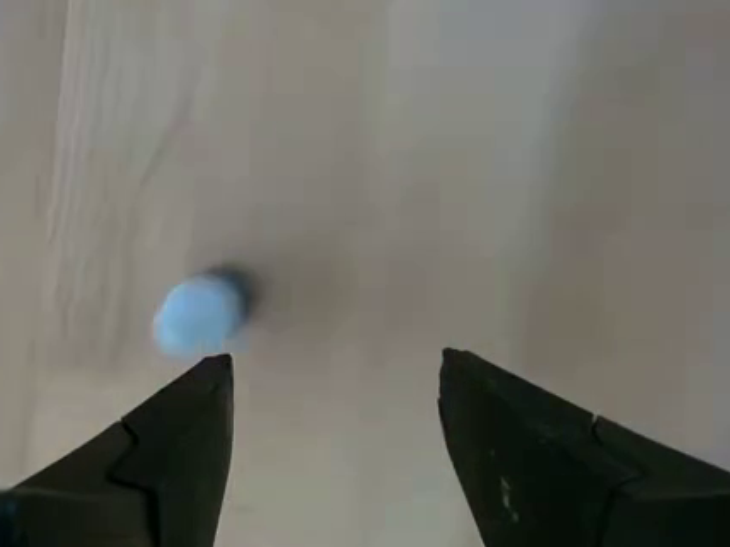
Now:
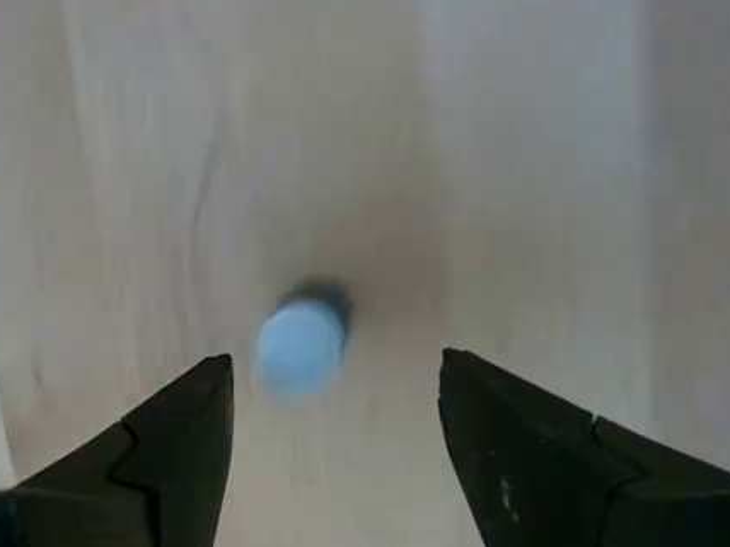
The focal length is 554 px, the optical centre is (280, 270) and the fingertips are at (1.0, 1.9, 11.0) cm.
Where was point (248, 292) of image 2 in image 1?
[171, 258]
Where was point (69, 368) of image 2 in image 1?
out of view
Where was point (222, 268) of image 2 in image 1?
[154, 233]
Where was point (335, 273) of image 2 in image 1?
[249, 258]
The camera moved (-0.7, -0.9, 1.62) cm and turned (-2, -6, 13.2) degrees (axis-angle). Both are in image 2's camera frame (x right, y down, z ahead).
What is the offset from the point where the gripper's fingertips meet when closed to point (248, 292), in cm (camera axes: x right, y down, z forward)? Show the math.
Same point in image 1: (171, 258)
Lens distortion: small
Without the rotation = (171, 258) rotated by (2, 6, -13.2) degrees = (228, 257)
Shift in y = 257 − 292 = -35 px
Pixels from centre = 257 − 270 = -13 px
Depth = (focal length × move down − pixels from centre × move ahead) / shift = (554 × (-0.9) − (-13) × 1.62) / (-35) = (-498.6 − (-21.06)) / (-35) = -477.54 / (-35) = 13.6 cm
Right of the camera = (x − centre x) × depth / focal length = (248 − 280) × 13.6 / 554 = -0.8 cm
Down from the camera = (y − centre y) × depth / focal length = (292 − 270) × 13.6 / 554 = 0.5 cm
From the fingertips = (right, down, depth) − fingertips = (-0.8, 0.5, 13.6) − (1.0, 1.9, 11.0) = (-1.8, -1.4, 2.6) cm
If I closed now, would that point be between the fingertips? no
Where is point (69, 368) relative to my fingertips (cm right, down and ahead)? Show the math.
Same point in image 1: out of view, so can't triangulate
Depth by eye ≈ 15.8 cm
Right of the camera = (x − centre x) × depth / focal length = (69 − 280) × 15.8 / 554 = -6.0 cm
Down from the camera = (y − centre y) × depth / focal length = (368 − 270) × 15.8 / 554 = 2.8 cm
From the fingertips = (right, down, depth) − fingertips = (-6.0, 2.8, 15.8) − (1.0, 1.9, 11.0) = (-7.0, 0.9, 4.8) cm
If I closed now, would that point be between the fingertips? no
